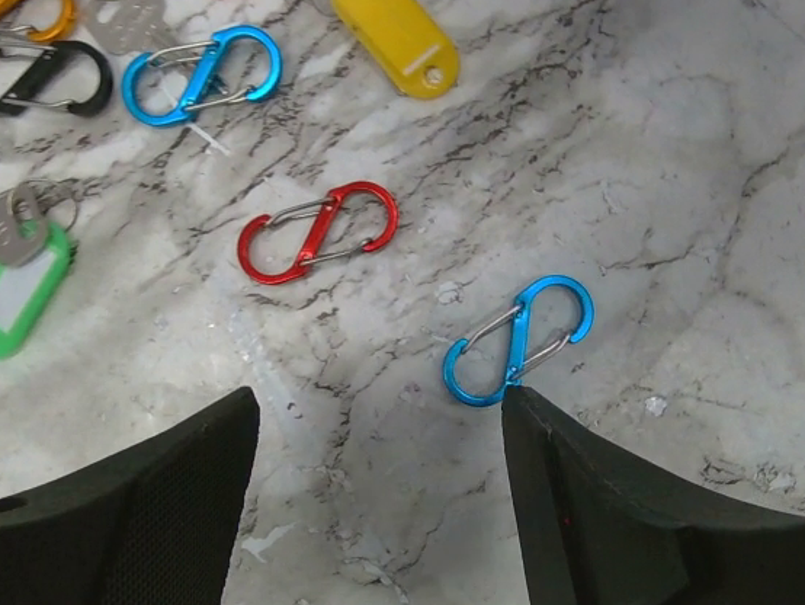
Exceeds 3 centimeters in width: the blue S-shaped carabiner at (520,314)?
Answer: no
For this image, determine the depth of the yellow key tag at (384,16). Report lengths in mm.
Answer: 173 millimeters
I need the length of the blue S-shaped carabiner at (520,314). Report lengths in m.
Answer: 0.052 meters
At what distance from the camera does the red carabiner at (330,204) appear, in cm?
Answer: 17.4 centimeters
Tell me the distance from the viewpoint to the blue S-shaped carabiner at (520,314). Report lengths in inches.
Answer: 6.9 inches
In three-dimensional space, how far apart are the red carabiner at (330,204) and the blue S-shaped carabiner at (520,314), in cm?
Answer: 6.7 centimeters
